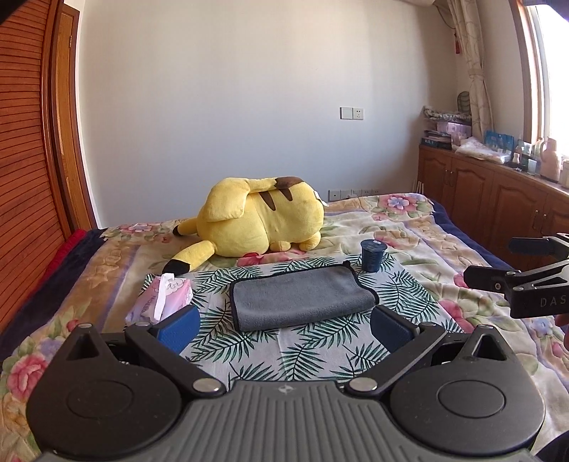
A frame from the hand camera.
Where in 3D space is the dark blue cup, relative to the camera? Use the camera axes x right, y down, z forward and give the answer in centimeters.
(20.2, 2.1, 61.1)

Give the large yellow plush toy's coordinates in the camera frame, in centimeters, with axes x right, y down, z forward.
(-8.6, -6.1, 73.4)

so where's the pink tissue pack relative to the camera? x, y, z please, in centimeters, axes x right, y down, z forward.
(-22.7, 9.7, 44.4)

